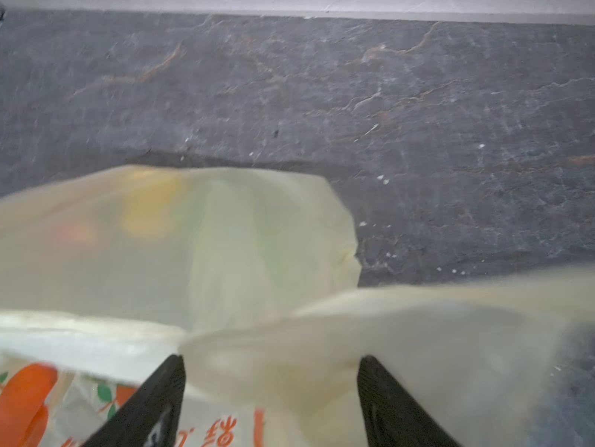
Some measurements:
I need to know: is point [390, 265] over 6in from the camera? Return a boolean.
true

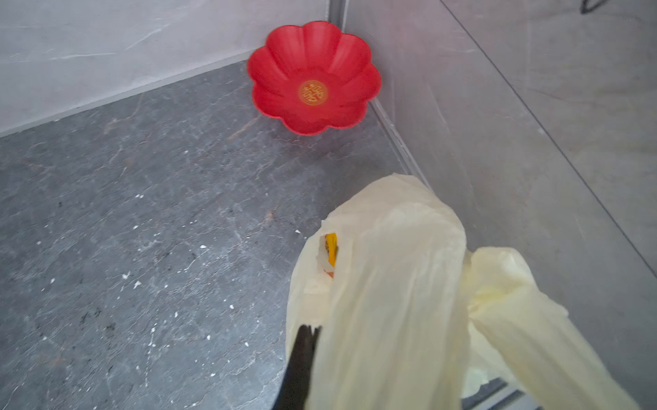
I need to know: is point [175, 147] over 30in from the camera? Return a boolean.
false

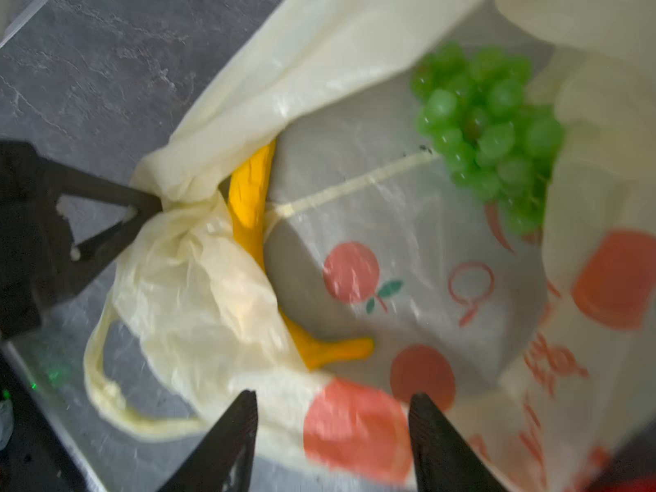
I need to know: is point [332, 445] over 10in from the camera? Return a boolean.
false

